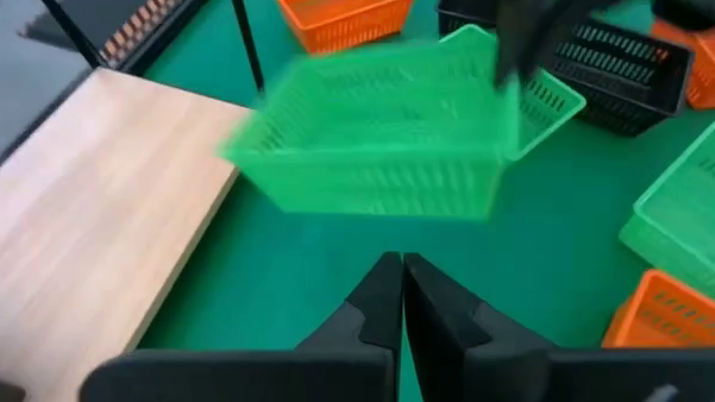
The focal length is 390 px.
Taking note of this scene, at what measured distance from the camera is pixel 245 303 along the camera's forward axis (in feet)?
1.06

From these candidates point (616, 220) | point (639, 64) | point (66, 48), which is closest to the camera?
point (616, 220)

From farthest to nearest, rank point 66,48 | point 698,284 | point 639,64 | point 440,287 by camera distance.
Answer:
point 66,48
point 639,64
point 698,284
point 440,287

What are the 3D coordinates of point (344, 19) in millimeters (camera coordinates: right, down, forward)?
(-15, -204, 434)

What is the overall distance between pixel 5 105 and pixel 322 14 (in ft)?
5.68

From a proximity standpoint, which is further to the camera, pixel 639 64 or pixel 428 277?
pixel 639 64

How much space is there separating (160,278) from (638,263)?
1.319ft

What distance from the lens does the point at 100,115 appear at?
367 millimetres

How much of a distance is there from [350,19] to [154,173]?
0.879ft

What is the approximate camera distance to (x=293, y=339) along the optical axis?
308 mm

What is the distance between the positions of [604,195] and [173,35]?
535mm

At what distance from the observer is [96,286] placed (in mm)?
286

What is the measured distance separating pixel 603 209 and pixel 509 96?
9.91 inches

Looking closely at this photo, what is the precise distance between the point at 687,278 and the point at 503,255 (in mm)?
143

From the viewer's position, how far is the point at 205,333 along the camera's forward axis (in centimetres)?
31.1

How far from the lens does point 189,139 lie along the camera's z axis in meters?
0.35

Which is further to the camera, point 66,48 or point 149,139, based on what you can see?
point 66,48

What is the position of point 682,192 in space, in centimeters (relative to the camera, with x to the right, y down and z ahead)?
(32.2, -0.9, 37.0)

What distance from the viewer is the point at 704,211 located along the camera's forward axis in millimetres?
359

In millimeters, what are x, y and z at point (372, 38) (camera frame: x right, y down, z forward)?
(20, -204, 484)

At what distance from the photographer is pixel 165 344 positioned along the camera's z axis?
1.008 feet

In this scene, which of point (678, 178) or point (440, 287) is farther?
point (678, 178)

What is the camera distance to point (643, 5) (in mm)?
527
